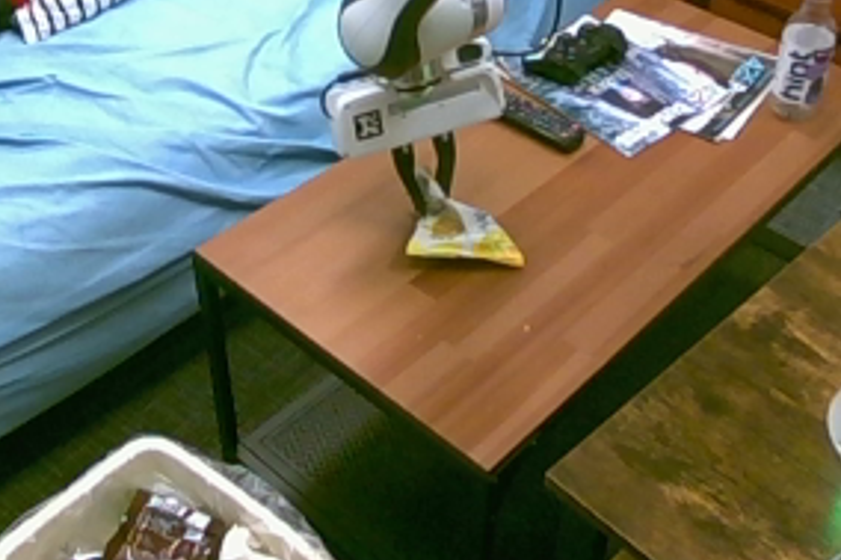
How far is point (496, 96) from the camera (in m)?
1.33
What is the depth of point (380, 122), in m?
1.29
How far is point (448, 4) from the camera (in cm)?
113.6
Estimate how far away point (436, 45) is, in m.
1.14
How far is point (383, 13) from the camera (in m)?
1.10
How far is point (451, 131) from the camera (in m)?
1.33
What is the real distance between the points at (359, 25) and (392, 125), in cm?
20.6
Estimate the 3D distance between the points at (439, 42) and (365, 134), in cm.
19.3
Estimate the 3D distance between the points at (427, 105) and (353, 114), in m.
0.09
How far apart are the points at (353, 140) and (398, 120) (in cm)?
5.4
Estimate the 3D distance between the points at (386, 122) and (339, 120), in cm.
5.5
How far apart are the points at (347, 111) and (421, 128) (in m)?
0.09
